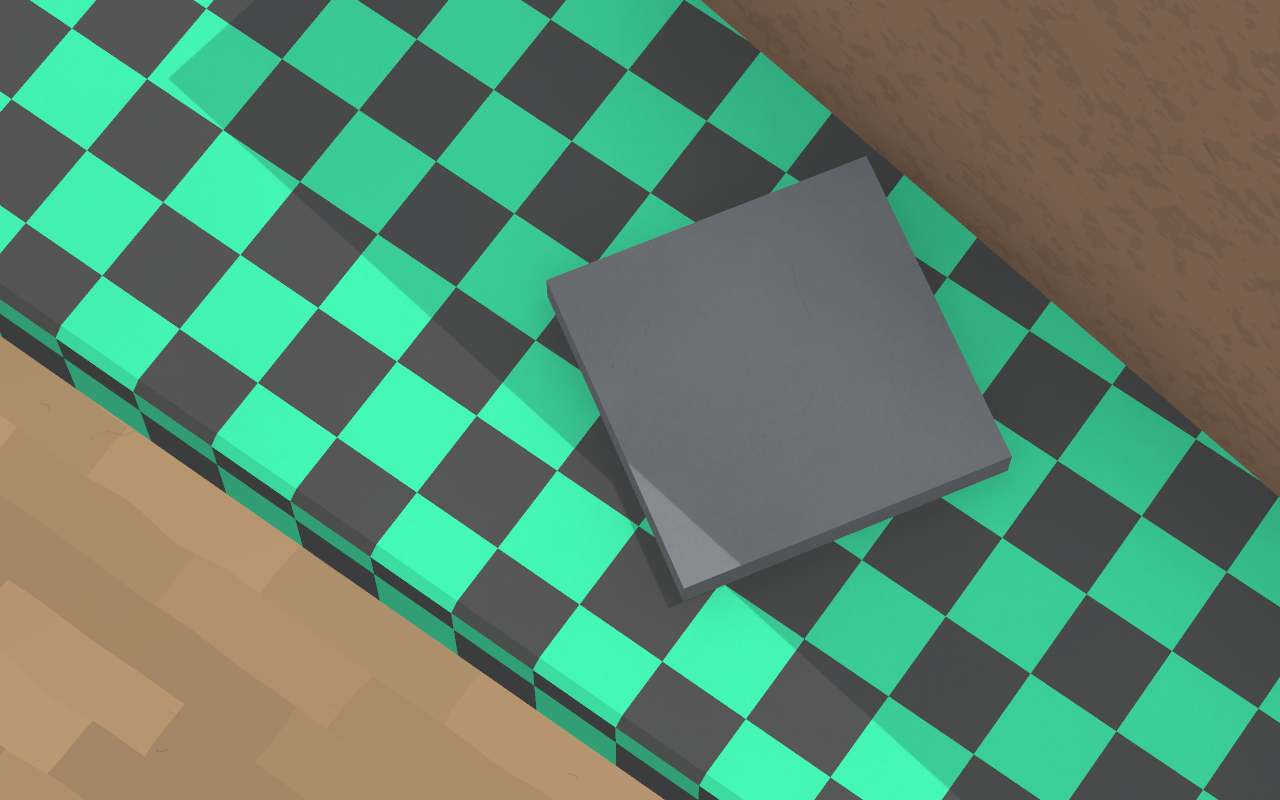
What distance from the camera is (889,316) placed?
64.4cm

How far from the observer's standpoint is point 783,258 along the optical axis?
64.8cm

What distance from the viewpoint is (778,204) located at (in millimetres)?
652

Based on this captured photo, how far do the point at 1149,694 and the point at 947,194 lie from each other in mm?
97

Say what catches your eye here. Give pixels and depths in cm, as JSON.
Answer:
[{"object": "tile", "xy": [777, 377], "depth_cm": 64.0}]

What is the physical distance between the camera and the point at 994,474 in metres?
0.641

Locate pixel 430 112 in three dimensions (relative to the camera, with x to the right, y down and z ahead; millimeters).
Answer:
(-38, -52, 666)

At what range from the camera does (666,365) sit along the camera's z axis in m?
0.641

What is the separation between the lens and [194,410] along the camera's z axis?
0.646 m

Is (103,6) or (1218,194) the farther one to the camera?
(103,6)

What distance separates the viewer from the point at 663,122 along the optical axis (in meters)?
0.665

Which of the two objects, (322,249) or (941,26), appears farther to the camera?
(322,249)

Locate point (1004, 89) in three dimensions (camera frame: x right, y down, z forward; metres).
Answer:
(0.060, -0.051, 0.601)

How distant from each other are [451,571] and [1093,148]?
0.135 m

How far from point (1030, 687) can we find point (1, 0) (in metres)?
0.227

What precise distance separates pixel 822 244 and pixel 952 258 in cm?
2.5

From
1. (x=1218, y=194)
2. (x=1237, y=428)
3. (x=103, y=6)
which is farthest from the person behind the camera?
(x=103, y=6)

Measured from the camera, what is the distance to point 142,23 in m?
0.672
